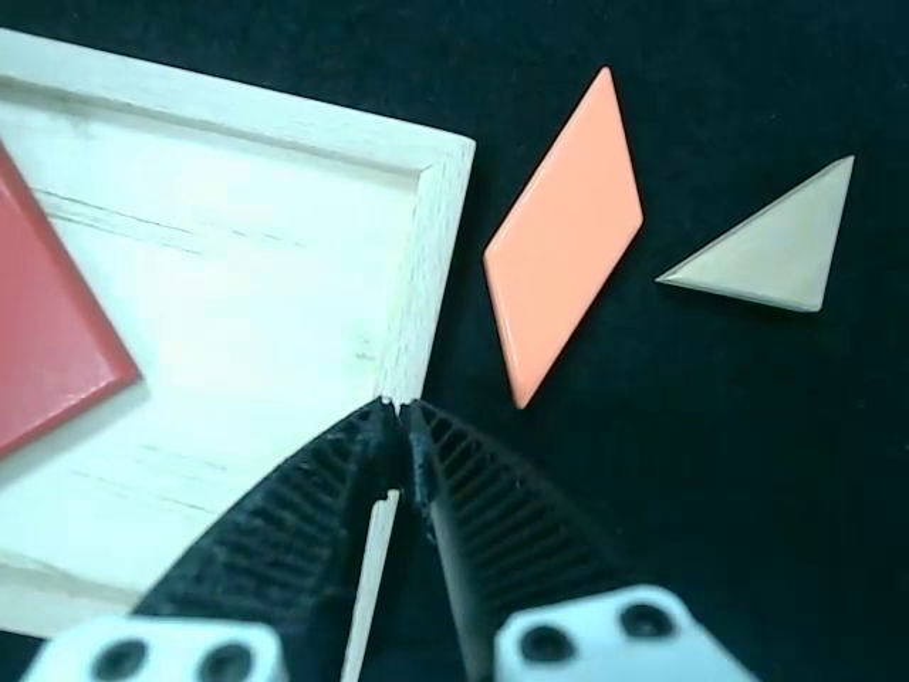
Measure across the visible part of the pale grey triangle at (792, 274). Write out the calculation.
Actual size ≈ 2.5 cm
Endpoints: (752, 214), (816, 310)
Apparent size = √((816 - 752)² + (310 - 214)²) = 115 px
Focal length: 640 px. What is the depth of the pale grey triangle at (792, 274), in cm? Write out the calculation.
Depth = focal length · actual size / apparent size = 640 · 2.5 / 115 = 13.9 cm
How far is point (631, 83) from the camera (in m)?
0.145
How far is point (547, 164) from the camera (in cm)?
13.5
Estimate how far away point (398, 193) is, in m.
0.142
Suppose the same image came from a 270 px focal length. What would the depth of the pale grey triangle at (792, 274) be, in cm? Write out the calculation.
Depth = focal length · actual size / apparent size = 270 · 2.5 / 115 = 5.9 cm
